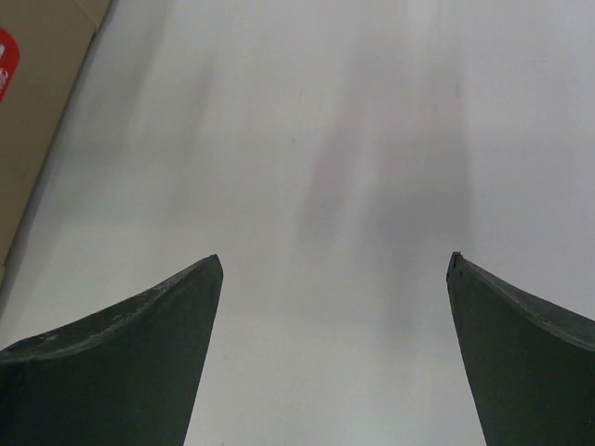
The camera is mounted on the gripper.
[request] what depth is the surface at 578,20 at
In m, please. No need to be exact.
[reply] 0.25 m.
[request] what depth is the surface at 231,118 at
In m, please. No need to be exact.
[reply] 0.28 m.
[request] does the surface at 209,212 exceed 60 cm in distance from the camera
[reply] No.
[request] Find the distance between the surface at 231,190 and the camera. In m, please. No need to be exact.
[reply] 0.26 m.
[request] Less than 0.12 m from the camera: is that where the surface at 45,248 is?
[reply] No.
